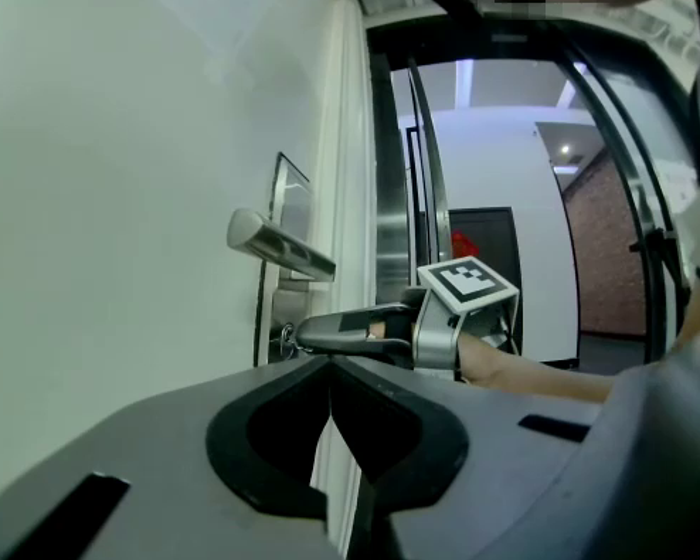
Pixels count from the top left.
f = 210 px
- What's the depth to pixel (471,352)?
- It's about 13.9 cm away.
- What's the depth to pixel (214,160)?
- It's 12.9 cm away.
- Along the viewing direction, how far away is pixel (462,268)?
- 18.5 cm, roughly.
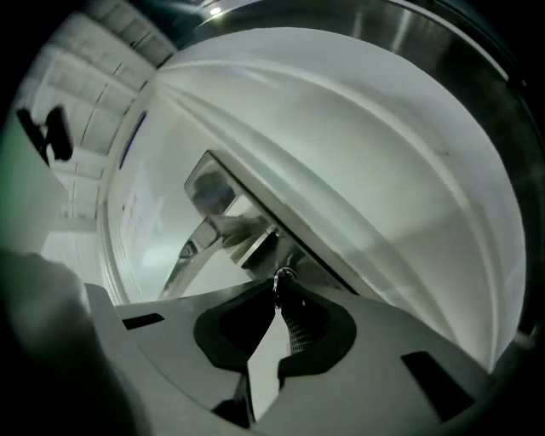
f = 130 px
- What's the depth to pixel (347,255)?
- It's about 8.4 cm away.
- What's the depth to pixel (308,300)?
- It's 7.4 cm away.
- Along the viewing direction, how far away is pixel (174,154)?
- 19.8 cm, roughly.
